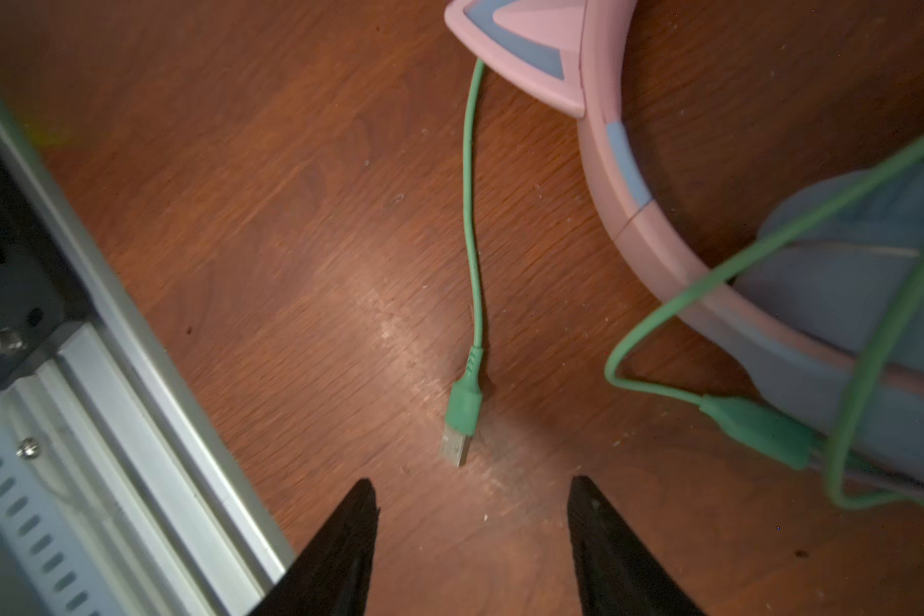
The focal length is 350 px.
Input: how far r the fingers from the plug located at (x=460, y=421)
Output: 4.5 cm
